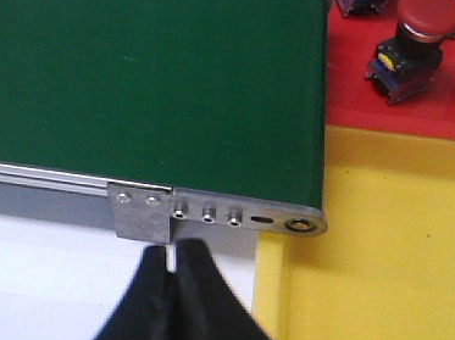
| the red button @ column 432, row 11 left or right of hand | right |
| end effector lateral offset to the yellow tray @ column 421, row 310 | 5 inches to the right |
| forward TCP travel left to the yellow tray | 7 inches |
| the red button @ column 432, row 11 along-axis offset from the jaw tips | 10 inches |
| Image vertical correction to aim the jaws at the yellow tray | down |
